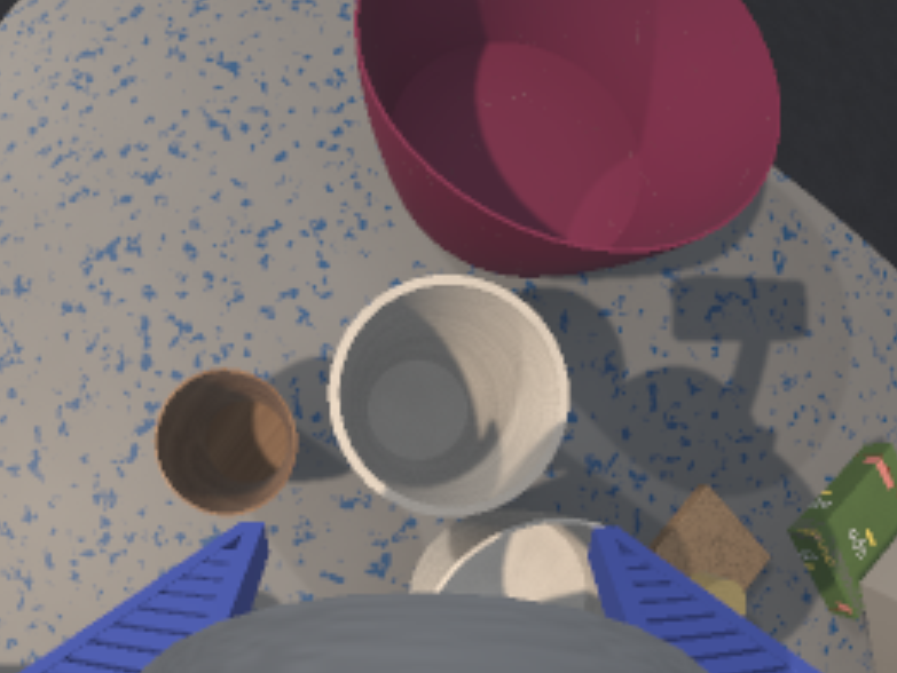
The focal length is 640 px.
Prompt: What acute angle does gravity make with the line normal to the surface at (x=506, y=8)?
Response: 78°

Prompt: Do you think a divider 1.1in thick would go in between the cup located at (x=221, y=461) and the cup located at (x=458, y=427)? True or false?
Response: False

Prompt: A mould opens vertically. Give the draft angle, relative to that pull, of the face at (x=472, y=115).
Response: 90°

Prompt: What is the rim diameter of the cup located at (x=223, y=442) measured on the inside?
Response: 2.0in

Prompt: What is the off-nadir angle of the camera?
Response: 13°

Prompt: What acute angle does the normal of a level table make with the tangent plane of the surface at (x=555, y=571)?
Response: 90°

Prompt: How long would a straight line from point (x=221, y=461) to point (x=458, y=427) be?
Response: 4.2in

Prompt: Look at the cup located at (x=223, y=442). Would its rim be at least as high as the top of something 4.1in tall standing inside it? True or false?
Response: False

